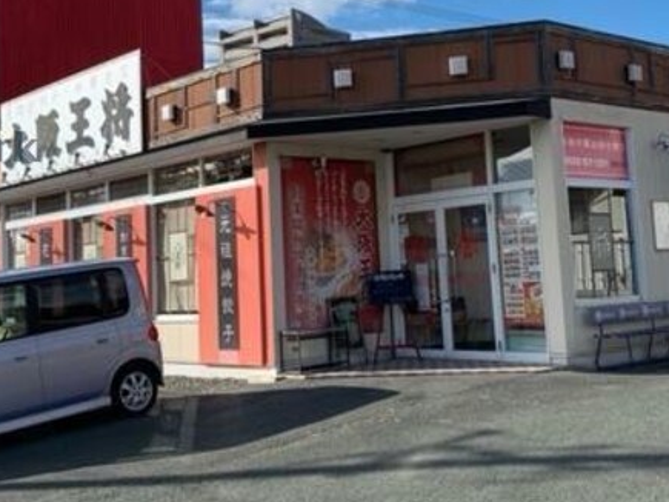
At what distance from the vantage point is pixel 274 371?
1355 cm

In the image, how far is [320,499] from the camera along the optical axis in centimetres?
726

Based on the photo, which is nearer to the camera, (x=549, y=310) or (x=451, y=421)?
(x=451, y=421)

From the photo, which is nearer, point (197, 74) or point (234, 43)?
point (197, 74)

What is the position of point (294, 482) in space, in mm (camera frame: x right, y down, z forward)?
(-293, 1699, 7825)

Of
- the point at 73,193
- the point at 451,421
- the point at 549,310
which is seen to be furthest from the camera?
the point at 73,193

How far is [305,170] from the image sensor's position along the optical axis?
14.0 metres

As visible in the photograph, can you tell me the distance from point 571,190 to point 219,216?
15.8ft

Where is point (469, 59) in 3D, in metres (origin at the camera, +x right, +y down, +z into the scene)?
(1.74, -2.45, 13.11)

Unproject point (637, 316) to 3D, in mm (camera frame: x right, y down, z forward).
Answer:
(3878, 829, 13323)

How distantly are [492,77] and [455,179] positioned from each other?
156cm

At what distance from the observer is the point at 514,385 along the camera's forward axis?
11410mm

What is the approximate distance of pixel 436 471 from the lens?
775cm

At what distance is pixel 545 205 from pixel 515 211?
528 mm

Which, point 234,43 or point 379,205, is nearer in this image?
point 379,205

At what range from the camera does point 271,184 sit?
13564mm

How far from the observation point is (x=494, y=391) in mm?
11038

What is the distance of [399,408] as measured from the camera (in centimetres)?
1040

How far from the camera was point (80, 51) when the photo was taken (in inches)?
834

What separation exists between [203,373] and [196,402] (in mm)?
2663

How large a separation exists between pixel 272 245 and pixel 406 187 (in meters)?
2.27

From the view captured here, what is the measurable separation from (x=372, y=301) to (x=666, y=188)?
4459 millimetres

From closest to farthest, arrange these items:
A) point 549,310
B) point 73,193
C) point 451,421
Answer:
1. point 451,421
2. point 549,310
3. point 73,193
